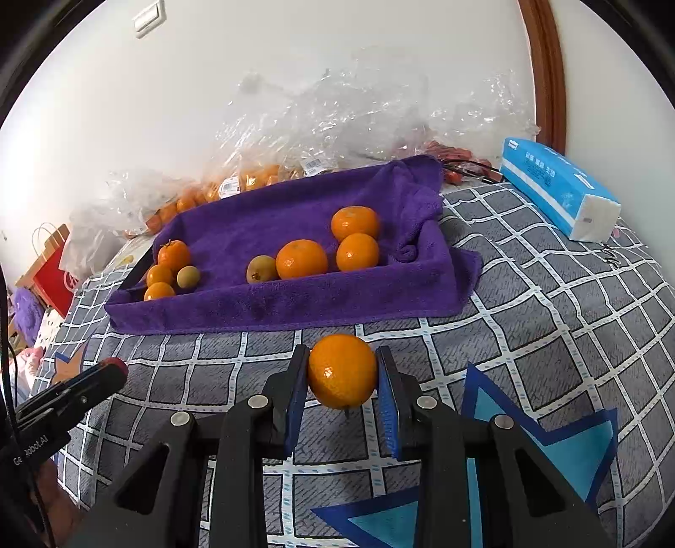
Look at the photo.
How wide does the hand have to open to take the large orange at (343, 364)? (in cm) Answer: 2.9
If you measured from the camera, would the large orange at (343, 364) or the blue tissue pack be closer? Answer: large orange
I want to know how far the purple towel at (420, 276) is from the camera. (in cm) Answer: 15.2
